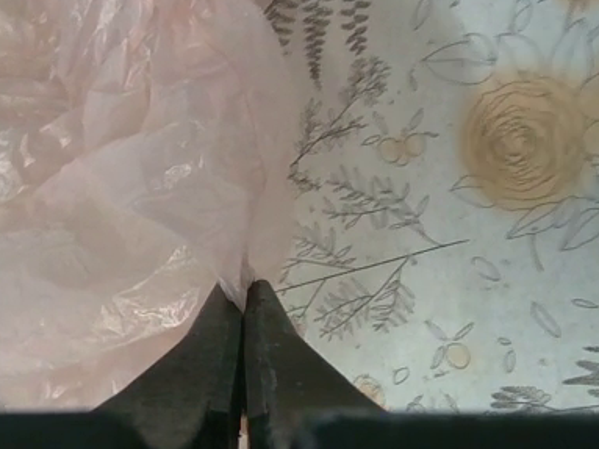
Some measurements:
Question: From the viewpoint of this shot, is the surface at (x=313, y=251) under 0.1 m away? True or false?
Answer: false

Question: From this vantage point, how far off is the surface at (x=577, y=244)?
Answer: approx. 0.214 m

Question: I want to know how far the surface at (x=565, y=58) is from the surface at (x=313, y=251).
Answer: approx. 0.118 m

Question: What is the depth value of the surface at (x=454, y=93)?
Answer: approx. 0.233 m

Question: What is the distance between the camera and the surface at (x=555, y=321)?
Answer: approx. 0.221 m

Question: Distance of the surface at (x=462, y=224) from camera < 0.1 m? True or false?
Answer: false

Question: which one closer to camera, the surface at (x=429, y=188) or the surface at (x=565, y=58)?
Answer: the surface at (x=565, y=58)

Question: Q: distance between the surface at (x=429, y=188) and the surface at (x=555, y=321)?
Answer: approx. 0.060 m

